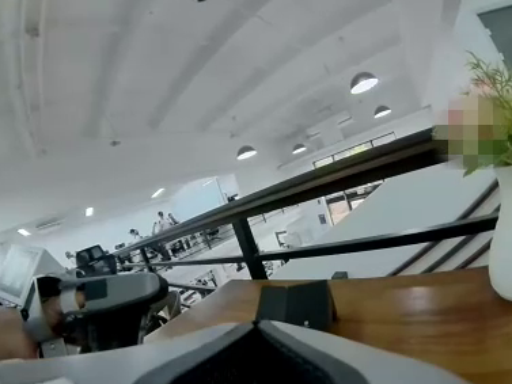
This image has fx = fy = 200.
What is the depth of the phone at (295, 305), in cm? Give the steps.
Actual span: about 12.9 cm
Opposite edges: (258, 305), (333, 305)
Apparent span = 333 - 258 = 75 px
Distance from the camera = focal length * actual span / apparent span = 200 * 12.9 / 75 = 34.4 cm
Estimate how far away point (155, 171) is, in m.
4.619
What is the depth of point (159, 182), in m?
4.734
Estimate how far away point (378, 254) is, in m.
1.681
